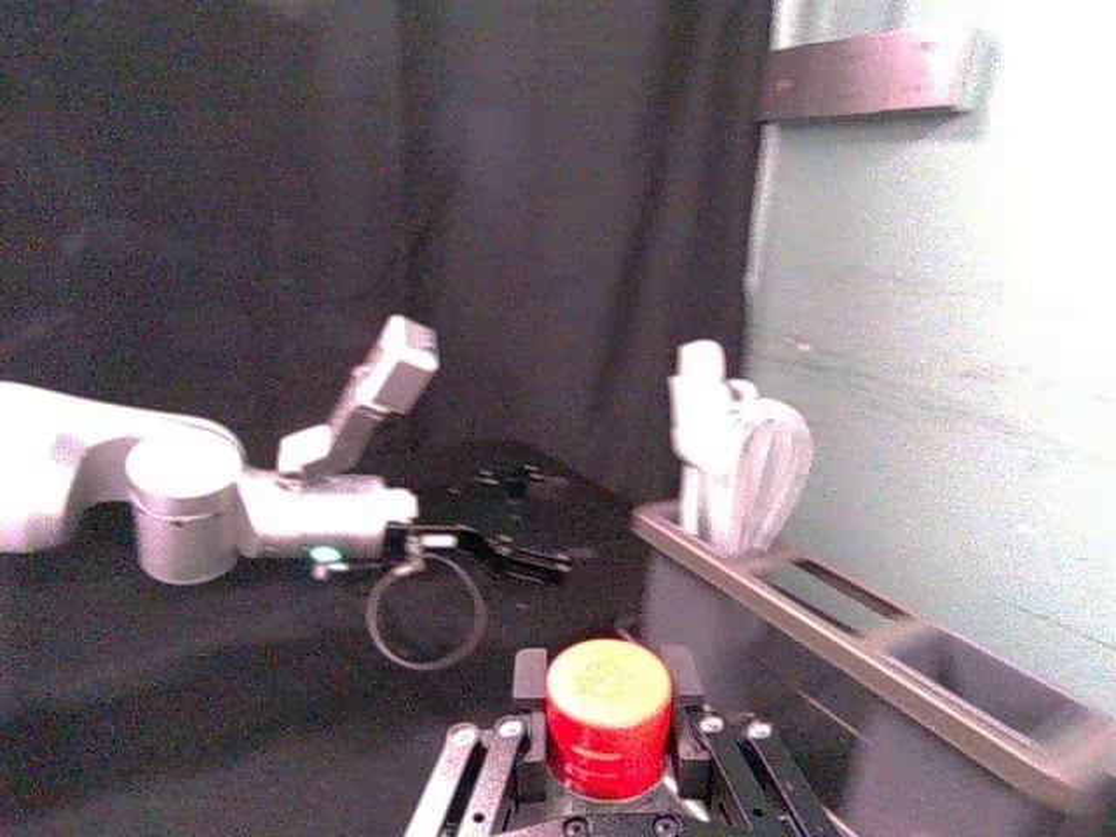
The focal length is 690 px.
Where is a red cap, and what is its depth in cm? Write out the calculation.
Position in the image: (605, 684)
Endpoints: (548, 720), (670, 720)
Size in pixels = 670 − 548 = 122 px
Real size ≈ 2.6 cm
Depth = focal length × real size ÷ size in pixels = 690 × 2.6 ÷ 122 = 14.7 cm
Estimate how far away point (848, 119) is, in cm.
85.0
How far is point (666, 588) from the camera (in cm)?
39.7
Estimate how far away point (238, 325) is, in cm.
78.9
